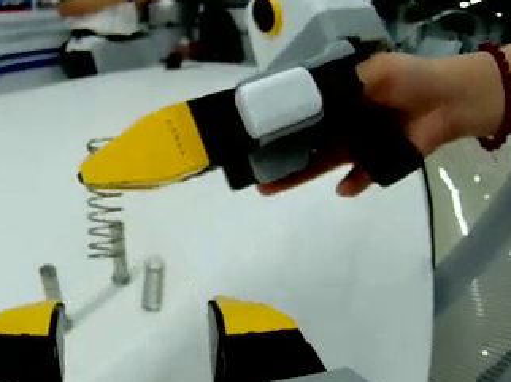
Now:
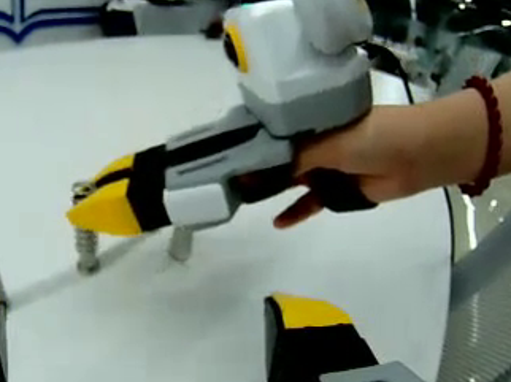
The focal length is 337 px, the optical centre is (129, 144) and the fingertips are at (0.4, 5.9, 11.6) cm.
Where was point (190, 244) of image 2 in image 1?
[161, 292]
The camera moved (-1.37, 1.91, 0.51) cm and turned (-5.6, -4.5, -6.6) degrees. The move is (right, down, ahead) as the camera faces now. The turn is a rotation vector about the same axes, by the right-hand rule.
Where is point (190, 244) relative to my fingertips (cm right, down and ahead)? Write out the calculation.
Same point in image 1: (161, 292)
Lens distortion: too large to triangulate
Depth by eye ≈ 24.4 cm
Right of the camera ≈ 4.6 cm
Down from the camera ≈ 7.6 cm
Offset = (right, down, depth) − fingertips = (4.6, 7.6, 24.4) − (0.4, 5.9, 11.6) = (4.2, 1.7, 12.8) cm
Between the fingers? no
